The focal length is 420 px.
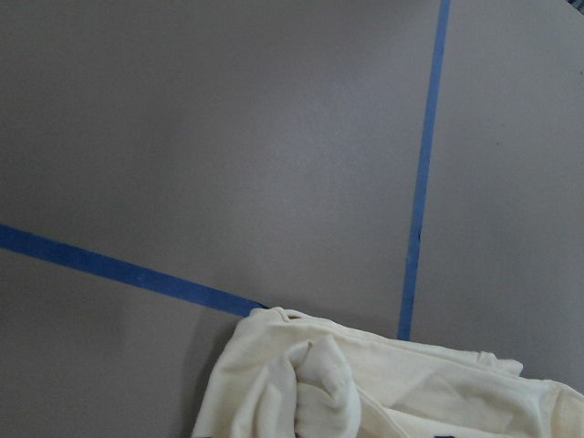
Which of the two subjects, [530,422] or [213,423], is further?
[530,422]

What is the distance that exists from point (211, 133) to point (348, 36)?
13.3cm

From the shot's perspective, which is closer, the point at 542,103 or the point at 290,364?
the point at 290,364

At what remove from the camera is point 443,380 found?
0.256 meters

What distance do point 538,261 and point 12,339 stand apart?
1.177 ft

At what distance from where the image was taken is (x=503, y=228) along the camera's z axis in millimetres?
333

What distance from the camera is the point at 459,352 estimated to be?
0.279m

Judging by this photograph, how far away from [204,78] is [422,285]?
0.192 metres

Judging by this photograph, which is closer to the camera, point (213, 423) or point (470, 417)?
point (213, 423)

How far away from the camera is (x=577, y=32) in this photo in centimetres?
44.5

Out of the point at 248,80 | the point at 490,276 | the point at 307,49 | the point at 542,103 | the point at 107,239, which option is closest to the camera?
the point at 107,239

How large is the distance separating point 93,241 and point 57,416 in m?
0.079

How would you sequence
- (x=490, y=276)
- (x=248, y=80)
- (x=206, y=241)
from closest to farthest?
(x=206, y=241), (x=248, y=80), (x=490, y=276)

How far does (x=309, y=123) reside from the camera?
27.3cm

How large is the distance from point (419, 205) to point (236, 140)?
0.138 m

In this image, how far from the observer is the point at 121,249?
21.0cm

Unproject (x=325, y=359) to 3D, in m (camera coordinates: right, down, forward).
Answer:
(0.017, 0.069, 0.214)

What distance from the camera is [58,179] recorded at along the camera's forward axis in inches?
8.05

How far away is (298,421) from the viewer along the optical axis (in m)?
0.211

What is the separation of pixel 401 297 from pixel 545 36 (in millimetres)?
324

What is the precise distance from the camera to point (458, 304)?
0.973ft

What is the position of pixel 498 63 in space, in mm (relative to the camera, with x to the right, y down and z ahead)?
(182, -140, 374)

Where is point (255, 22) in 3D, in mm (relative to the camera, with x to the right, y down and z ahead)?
(-23, -127, 270)
